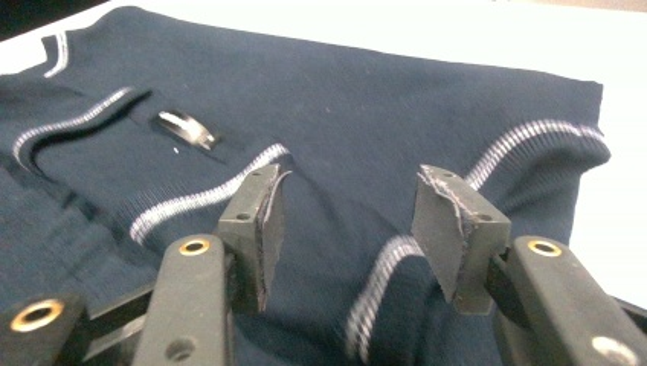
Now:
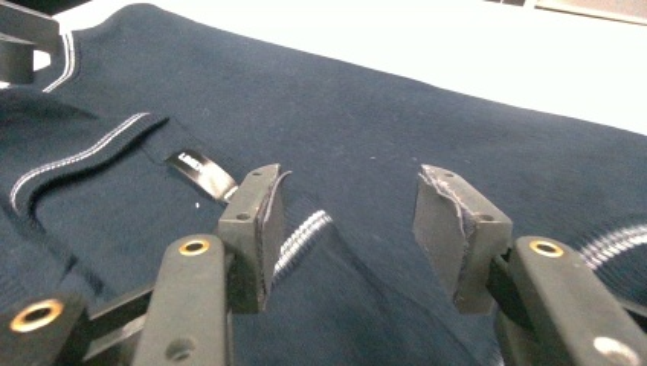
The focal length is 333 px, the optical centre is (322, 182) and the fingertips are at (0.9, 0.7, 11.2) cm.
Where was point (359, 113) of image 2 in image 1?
[316, 77]
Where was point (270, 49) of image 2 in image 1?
[242, 35]
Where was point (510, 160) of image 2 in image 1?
[440, 101]
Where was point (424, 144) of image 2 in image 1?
[372, 96]
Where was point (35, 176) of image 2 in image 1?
[33, 138]
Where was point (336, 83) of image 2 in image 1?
[297, 56]
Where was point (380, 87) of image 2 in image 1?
[335, 56]
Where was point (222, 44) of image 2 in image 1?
[200, 35]
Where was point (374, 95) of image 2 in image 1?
[330, 62]
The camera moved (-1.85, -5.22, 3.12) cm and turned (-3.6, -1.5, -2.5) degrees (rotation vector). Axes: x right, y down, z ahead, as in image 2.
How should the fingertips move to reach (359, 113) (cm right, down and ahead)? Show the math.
Same point in image 1: (316, 77)
Lens distortion: small
Without the rotation = (316, 77) rotated by (3.6, 1.5, 2.5) degrees = (330, 54)
Shift in y = 54 - 113 = -59 px
Pixels from centre = 54 - 182 = -128 px
Depth = (focal length × move down - pixels from centre × move ahead) / shift = (333 × (-5.22) - (-128) × 3.12) / (-59) = (-1738.26 - (-399.36)) / (-59) = -1338.9 / (-59) = 22.7 cm
Right of the camera = (x - centre x) × depth / focal length = (359 - 322) × 22.7 / 333 = 2.5 cm
Down from the camera = (y - centre y) × depth / focal length = (113 - 182) × 22.7 / 333 = -4.7 cm
Offset = (right, down, depth) - fingertips = (2.5, -4.7, 22.7) - (0.9, 0.7, 11.2) = (1.6, -5.4, 11.5) cm
Would the fingertips close on that exact spot? no
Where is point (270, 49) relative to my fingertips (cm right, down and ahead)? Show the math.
Same point in image 1: (242, 35)
Lens distortion: small
Without the rotation = (242, 35) rotated by (3.6, 1.5, 2.5) degrees = (256, 7)
Shift in y = 7 - 49 = -42 px
Pixels from centre = 7 - 182 = -175 px
Depth = (focal length × move down - pixels from centre × move ahead) / shift = (333 × (-5.22) - (-175) × 3.12) / (-42) = (-1738.26 - (-546)) / (-42) = -1192.26 / (-42) = 28.4 cm
Right of the camera = (x - centre x) × depth / focal length = (270 - 322) × 28.4 / 333 = -4.4 cm
Down from the camera = (y - centre y) × depth / focal length = (49 - 182) × 28.4 / 333 = -11.3 cm
Offset = (right, down, depth) - fingertips = (-4.4, -11.3, 28.4) - (0.9, 0.7, 11.2) = (-5.3, -12.0, 17.2) cm
Would the fingertips close on that exact spot? no
